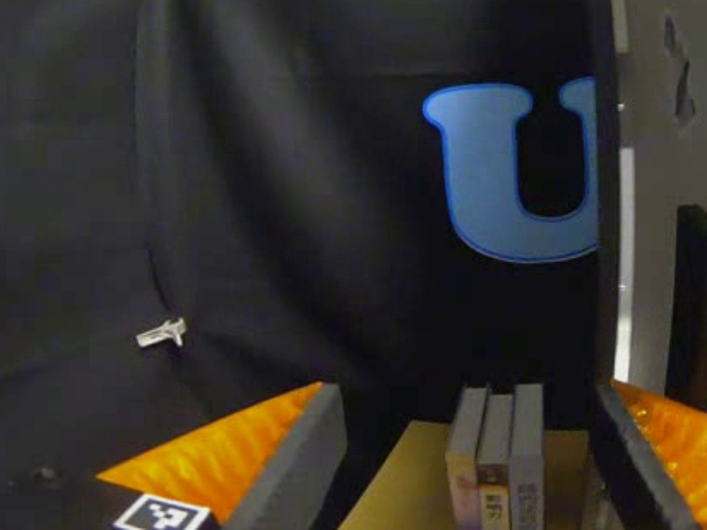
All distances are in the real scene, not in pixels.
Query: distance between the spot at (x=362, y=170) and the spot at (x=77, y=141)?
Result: ~46.2 centimetres.
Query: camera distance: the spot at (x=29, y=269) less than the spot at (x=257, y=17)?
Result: Yep.
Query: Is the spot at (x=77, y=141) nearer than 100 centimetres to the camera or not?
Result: Yep.
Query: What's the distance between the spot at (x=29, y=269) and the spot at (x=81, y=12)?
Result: ~44.9 centimetres.
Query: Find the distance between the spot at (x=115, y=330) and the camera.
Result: ~84.1 centimetres.
